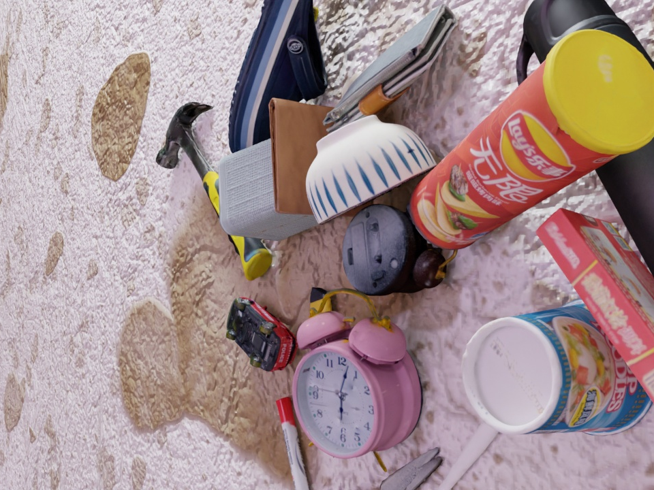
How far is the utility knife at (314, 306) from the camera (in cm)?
64.7
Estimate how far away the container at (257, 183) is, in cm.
67.0
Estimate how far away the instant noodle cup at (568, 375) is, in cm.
41.4
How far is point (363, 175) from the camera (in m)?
0.515
